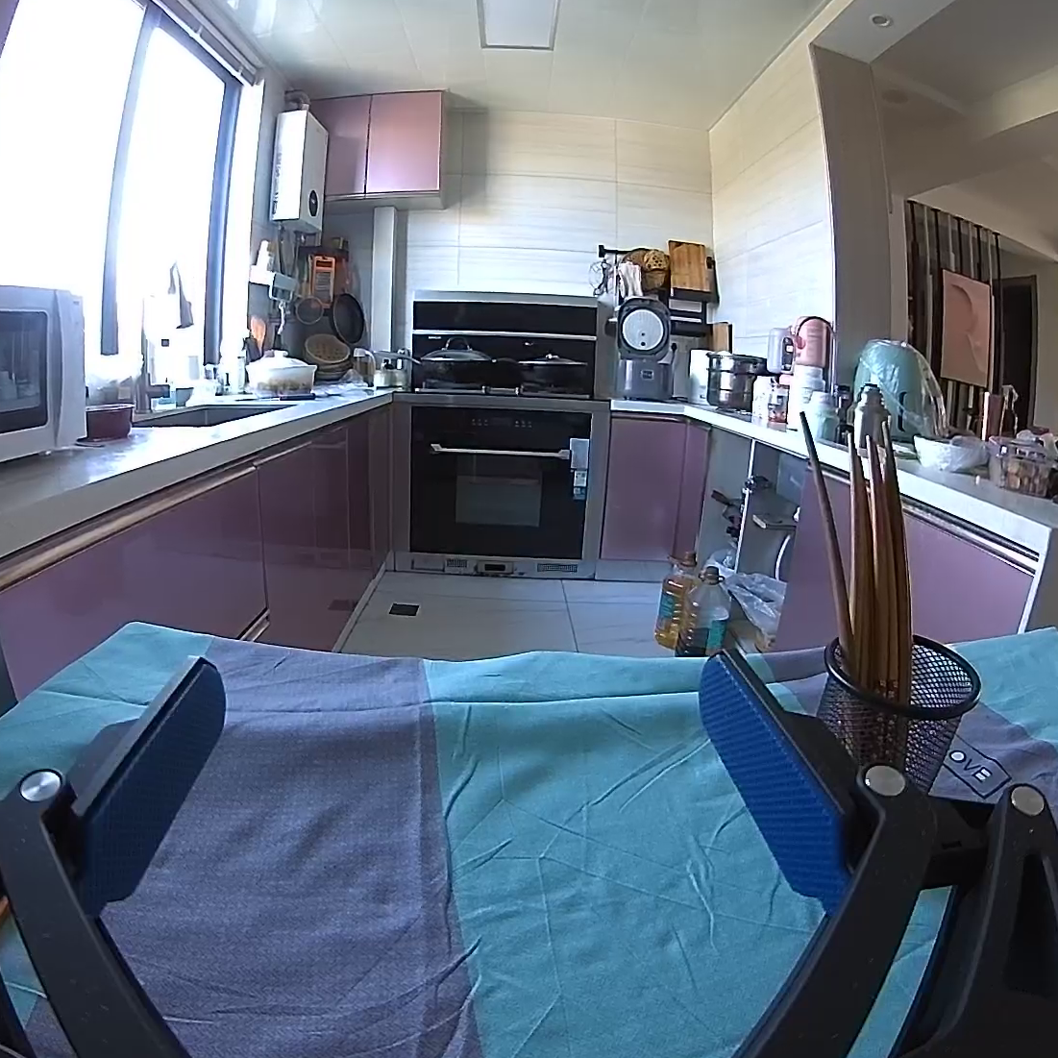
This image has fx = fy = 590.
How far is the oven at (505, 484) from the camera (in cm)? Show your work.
Real size ≈ 86.5 cm
Edges: (397, 479), (602, 490)
Apparent size = √((602 − 397)² + (490 − 479)²) = 205 px
Depth = focal length × real size ÷ apparent size = 590 × 86.5 ÷ 205 = 249.0 cm
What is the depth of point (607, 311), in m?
2.687
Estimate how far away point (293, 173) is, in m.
2.187
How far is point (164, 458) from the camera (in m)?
0.789
